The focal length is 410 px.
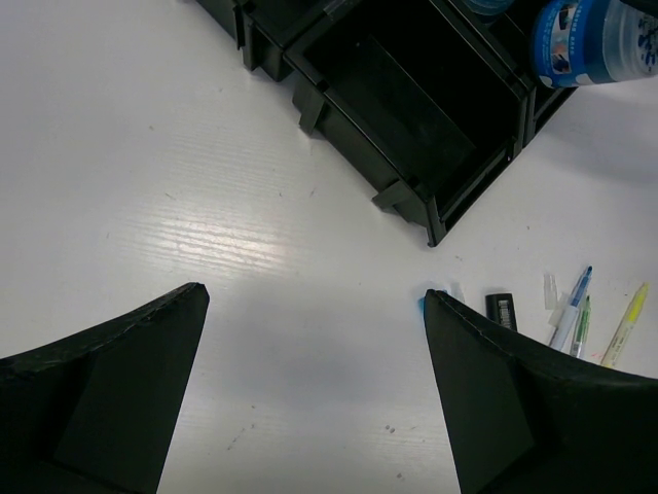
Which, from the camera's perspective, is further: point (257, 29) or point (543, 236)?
point (543, 236)

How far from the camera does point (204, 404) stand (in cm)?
31.8

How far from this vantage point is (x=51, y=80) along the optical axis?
12.31 inches

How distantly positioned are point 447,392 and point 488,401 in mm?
31

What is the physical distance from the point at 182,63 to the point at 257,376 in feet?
0.867

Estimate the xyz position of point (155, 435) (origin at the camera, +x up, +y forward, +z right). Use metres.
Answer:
(-0.051, 0.110, -0.047)

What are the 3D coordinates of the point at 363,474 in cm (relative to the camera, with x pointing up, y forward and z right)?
(-18.8, 33.6, 2.9)

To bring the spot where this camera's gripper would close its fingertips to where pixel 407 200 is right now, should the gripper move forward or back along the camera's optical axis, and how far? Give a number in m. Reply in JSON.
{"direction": "forward", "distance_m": 0.153}

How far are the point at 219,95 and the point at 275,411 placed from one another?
0.264 meters

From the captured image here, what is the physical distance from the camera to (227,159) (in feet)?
1.093

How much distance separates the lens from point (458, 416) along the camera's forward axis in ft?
0.361

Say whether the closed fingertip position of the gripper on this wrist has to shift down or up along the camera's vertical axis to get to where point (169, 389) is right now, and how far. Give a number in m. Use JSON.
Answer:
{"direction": "down", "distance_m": 0.024}

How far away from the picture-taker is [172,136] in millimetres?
326

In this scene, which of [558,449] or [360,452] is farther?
[360,452]

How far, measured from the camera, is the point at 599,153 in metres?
0.397

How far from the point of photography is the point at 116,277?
313 mm

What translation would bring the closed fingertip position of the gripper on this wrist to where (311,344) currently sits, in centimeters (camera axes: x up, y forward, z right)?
(-6.1, 18.7, -0.9)

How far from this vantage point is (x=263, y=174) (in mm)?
338

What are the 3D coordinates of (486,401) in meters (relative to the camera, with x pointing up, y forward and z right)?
(-0.034, 0.090, 0.035)

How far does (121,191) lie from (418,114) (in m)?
0.260

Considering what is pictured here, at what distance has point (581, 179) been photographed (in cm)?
39.1

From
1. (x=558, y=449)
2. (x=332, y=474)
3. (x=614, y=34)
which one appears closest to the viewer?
(x=558, y=449)

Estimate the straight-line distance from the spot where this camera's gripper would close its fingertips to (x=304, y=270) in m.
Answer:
0.190

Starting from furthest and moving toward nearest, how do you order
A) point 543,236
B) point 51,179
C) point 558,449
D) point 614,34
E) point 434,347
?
point 543,236 > point 51,179 > point 614,34 > point 434,347 > point 558,449

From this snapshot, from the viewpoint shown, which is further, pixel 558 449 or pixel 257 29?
pixel 257 29

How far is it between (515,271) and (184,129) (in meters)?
0.317

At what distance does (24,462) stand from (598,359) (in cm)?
44.7
